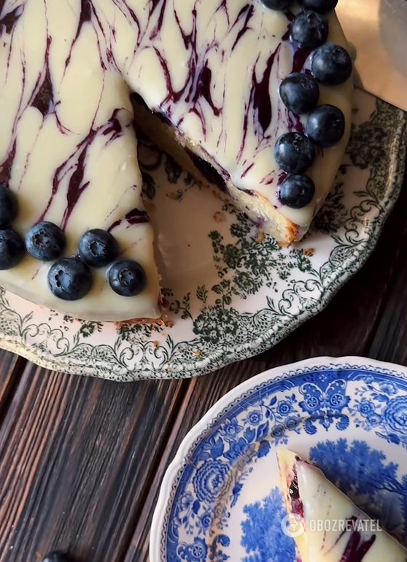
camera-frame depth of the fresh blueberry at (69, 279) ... 318 millimeters
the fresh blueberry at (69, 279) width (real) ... 17 millimeters
